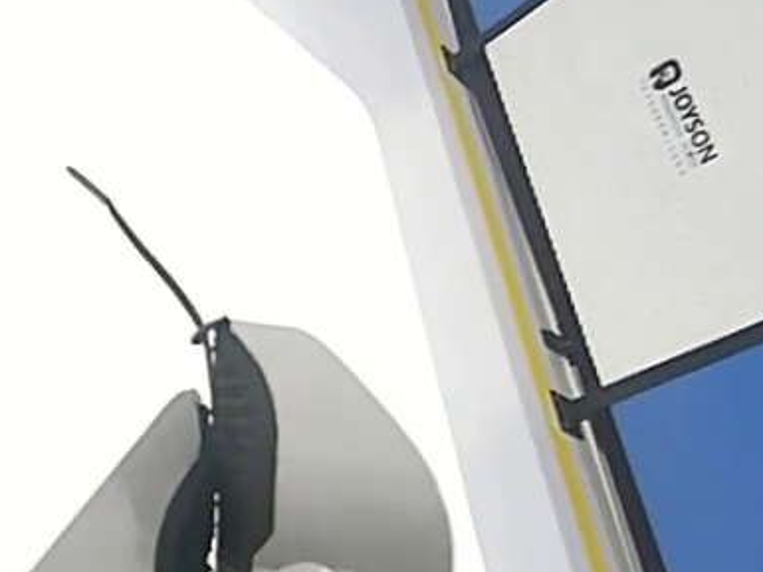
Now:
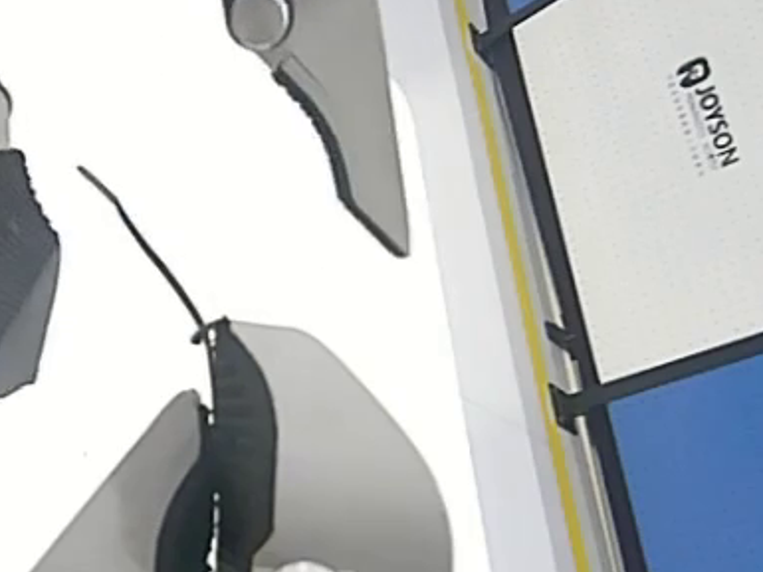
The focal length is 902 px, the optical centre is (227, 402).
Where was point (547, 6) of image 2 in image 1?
[517, 23]
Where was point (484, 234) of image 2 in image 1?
[472, 248]
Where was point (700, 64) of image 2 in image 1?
[671, 66]
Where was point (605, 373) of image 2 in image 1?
[606, 376]
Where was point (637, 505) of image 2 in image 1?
[650, 507]
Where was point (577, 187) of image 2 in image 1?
[562, 196]
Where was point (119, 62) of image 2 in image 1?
[76, 93]
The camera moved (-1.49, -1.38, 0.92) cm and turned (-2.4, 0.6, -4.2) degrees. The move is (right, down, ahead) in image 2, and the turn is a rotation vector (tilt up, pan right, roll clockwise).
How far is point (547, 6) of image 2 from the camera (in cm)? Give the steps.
In image 1: (517, 23)
Lens distortion: small
Without the rotation = (517, 23) rotated by (2.4, -0.6, 4.2) degrees = (541, 2)
Shift in x = 541 - 547 = -6 px, too small to triangulate
Depth ~ 280.0 cm
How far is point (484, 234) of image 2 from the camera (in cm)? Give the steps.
In image 1: (472, 248)
Lens distortion: small
Without the rotation = (472, 248) rotated by (2.4, -0.6, 4.2) degrees = (476, 228)
Shift in x = 476 - 484 = -8 px, too small to triangulate
Depth ~ 243.0 cm
